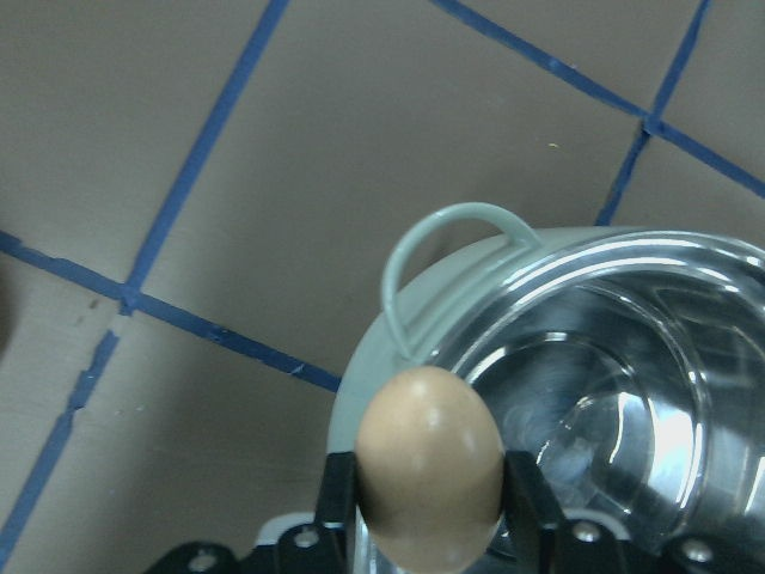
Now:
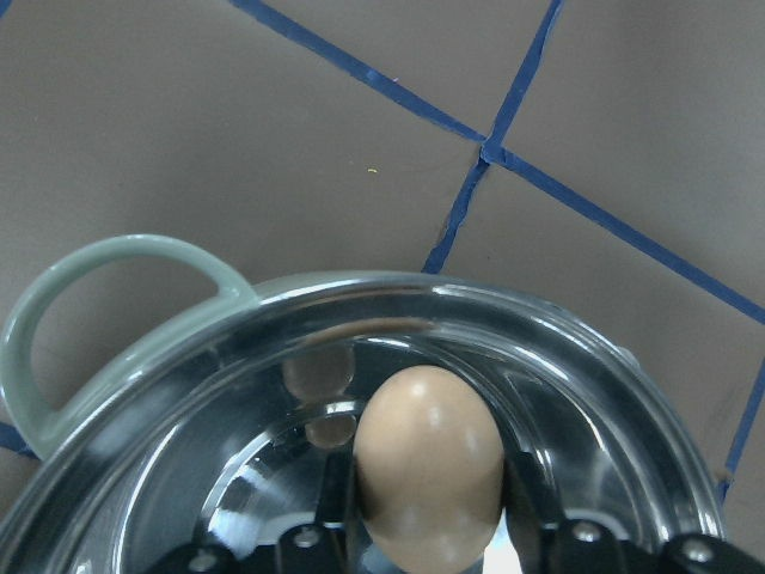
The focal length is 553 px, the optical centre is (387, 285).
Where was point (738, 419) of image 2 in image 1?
out of view
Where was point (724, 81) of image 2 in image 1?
out of view
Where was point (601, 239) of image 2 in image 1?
[746, 200]
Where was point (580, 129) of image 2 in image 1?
[728, 103]
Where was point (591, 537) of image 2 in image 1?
on the gripper
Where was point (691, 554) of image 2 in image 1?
on the gripper
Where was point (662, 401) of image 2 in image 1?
out of view
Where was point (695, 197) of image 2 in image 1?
out of view
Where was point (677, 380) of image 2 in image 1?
out of view
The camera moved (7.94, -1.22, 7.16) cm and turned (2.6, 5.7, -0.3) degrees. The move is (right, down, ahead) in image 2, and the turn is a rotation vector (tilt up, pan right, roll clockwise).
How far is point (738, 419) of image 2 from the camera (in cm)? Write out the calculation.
In image 1: out of view, so can't triangulate
Depth by eye ~ 35.7 cm
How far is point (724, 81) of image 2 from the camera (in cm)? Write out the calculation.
In image 1: out of view, so can't triangulate
Depth by eye ~ 35.9 cm
